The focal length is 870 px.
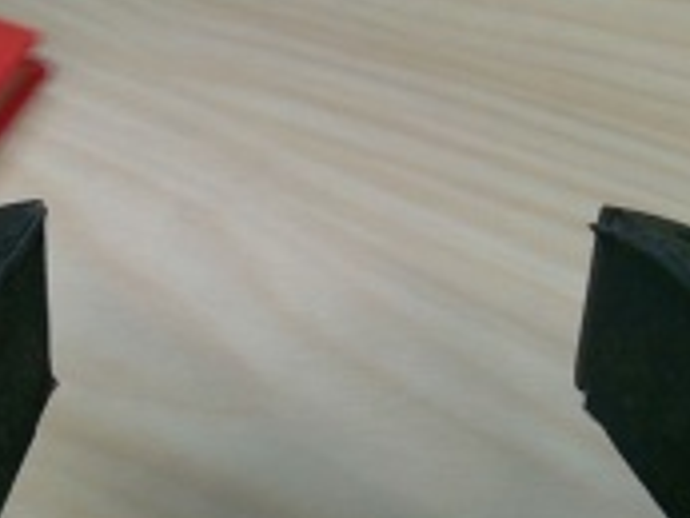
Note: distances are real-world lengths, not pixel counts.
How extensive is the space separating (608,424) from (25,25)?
0.139 metres

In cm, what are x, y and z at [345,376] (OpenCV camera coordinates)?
(-0.1, 1.9, 14.2)

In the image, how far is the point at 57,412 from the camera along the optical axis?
133mm

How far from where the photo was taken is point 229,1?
18.5 centimetres

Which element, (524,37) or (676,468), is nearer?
(676,468)

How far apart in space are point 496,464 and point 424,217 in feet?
0.149

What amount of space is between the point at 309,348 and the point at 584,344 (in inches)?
2.08

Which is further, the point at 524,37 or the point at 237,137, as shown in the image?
the point at 524,37

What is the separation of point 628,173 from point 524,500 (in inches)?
2.70

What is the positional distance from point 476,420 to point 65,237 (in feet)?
0.248

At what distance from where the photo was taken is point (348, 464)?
135mm

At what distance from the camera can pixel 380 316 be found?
0.149 meters

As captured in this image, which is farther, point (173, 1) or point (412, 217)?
point (173, 1)

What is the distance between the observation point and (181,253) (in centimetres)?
15.0

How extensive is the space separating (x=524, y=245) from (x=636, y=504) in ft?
0.151

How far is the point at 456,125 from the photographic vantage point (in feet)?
0.567

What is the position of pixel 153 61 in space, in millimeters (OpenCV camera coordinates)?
(-40, -41, 173)

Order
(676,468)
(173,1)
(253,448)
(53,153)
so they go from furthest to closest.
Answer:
(173,1), (53,153), (253,448), (676,468)

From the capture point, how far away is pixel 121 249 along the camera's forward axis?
150mm

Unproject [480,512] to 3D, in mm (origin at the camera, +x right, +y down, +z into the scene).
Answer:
(19, 37, 134)

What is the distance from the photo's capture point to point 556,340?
150 millimetres

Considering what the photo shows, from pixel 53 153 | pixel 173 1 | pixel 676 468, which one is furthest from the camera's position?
pixel 173 1

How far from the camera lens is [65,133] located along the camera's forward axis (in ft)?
0.530
